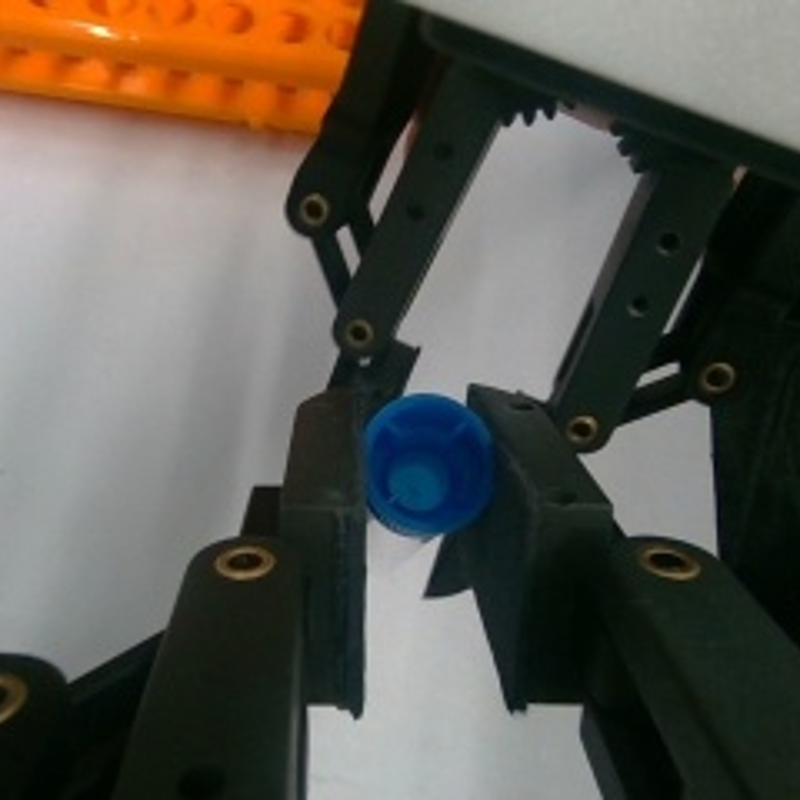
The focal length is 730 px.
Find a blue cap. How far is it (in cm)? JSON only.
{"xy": [428, 465], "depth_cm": 9.7}
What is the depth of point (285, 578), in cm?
7.0
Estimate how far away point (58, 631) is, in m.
0.235
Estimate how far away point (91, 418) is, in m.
0.261
